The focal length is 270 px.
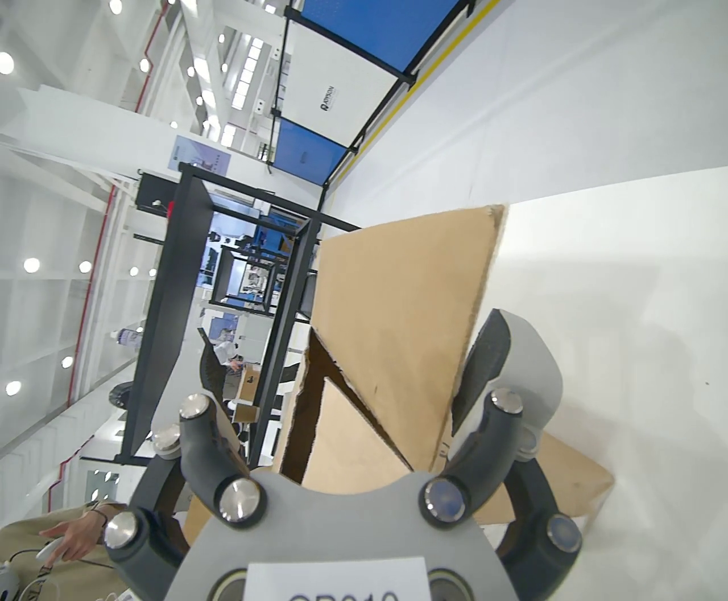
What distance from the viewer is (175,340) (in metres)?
0.817

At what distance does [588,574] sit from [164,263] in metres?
0.826

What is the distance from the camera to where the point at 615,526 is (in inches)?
6.24

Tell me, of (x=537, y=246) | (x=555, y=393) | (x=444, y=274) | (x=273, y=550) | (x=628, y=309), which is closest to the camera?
(x=273, y=550)

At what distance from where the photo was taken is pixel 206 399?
0.258 feet

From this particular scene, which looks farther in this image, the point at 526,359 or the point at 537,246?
the point at 537,246

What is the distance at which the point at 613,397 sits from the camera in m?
0.182

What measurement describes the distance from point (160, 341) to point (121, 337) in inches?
3.28

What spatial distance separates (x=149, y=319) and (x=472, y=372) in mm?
772

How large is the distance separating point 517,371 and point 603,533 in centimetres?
20.1

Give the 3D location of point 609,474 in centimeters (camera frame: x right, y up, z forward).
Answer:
(17.2, -11.9, 17.0)

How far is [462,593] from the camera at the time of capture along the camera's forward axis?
44mm

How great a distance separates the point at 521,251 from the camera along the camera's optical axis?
0.953 feet

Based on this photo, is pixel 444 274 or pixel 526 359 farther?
pixel 444 274

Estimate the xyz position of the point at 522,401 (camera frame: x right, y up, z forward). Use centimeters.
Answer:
(4.6, -2.9, 7.4)

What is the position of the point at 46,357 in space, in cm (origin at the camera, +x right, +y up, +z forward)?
(-446.2, -88.7, 376.0)

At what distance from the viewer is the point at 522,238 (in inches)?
11.54

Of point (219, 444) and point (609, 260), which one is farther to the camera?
point (609, 260)

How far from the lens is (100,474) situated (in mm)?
3675

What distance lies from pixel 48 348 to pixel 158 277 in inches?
203.66

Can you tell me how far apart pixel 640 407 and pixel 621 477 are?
47 millimetres

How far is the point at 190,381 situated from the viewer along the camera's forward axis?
9.0 centimetres

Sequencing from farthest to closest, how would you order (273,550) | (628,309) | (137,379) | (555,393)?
(137,379) → (628,309) → (555,393) → (273,550)
